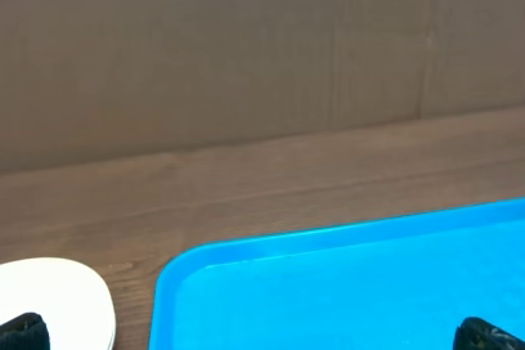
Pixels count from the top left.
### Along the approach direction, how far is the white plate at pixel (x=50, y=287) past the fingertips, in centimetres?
about 19.6cm

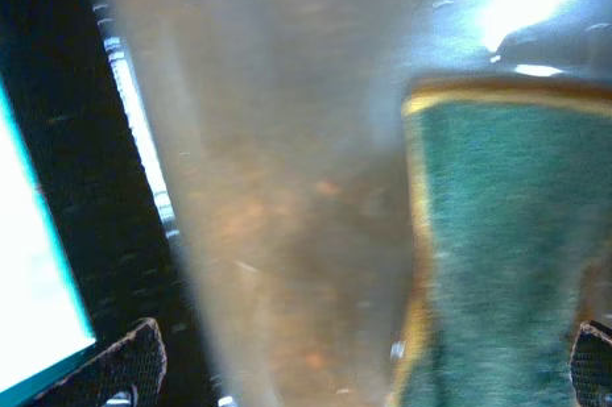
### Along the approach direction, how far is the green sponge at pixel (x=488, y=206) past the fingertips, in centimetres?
about 1.8cm

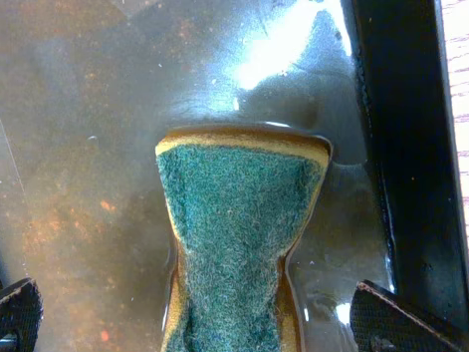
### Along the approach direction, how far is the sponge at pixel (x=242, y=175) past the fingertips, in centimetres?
about 1.6cm

